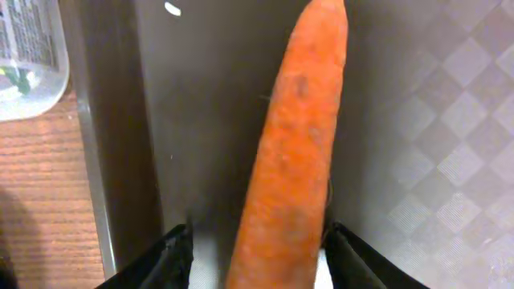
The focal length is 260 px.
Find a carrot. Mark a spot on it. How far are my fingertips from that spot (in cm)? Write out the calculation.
Where the fingertips would meet: pixel (256, 237), depth: about 9.5 cm
Carrot: pixel (281, 227), depth: about 7.1 cm
Forward = object depth - fingertip depth = 7.1 - 9.5 = -2.4 cm
Right of the fingertips: about 0.7 cm
Down from the fingertips: about -1.1 cm
Distance = sqrt(forward^2 + right^2 + down^2) = sqrt((-2.4)^2 + 0.7^2 + (-1.1)^2) = 2.7 cm
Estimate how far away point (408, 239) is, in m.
0.10
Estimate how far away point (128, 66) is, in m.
0.09
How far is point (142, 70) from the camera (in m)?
0.09
